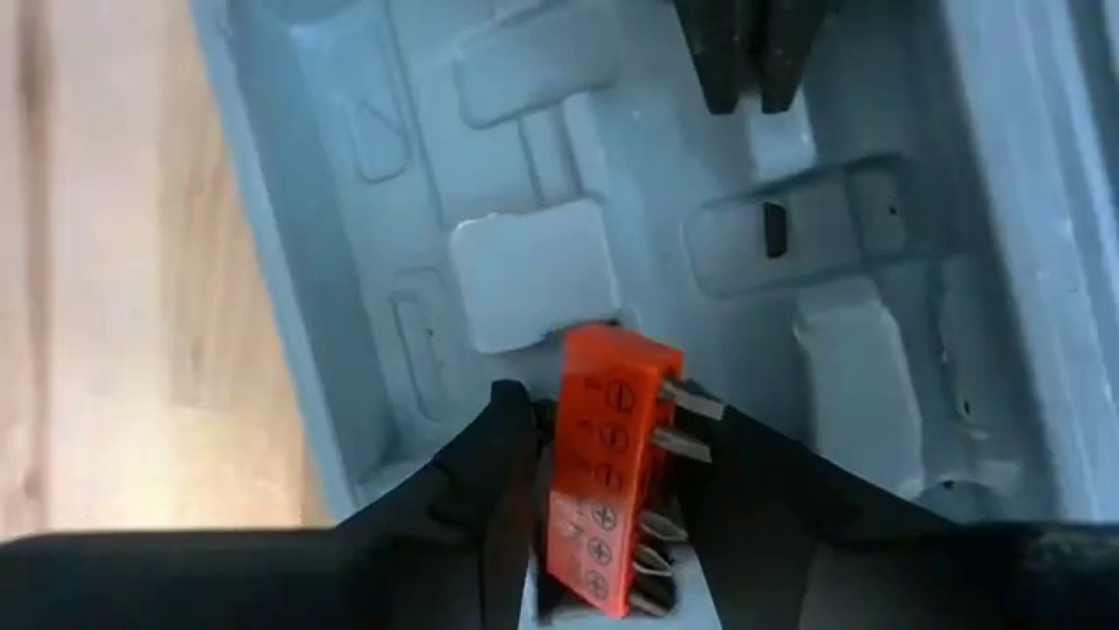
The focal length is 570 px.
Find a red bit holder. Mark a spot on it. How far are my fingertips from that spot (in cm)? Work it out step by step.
Where the fingertips would meet: pixel (615, 413), depth ≈ 10.9 cm
Red bit holder: pixel (619, 366), depth ≈ 8.9 cm
Ahead = object depth - fingertip depth = 8.9 - 10.9 = -2.0 cm
Right of the fingertips ≈ -0.1 cm
Down from the fingertips ≈ -1.1 cm
Total distance = sqrt(ahead^2 + right^2 + down^2) = sqrt((-2.0)^2 + (-0.1)^2 + (-1.1)^2) = 2.3 cm
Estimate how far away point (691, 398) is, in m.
0.091
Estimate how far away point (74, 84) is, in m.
0.148
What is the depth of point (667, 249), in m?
0.103
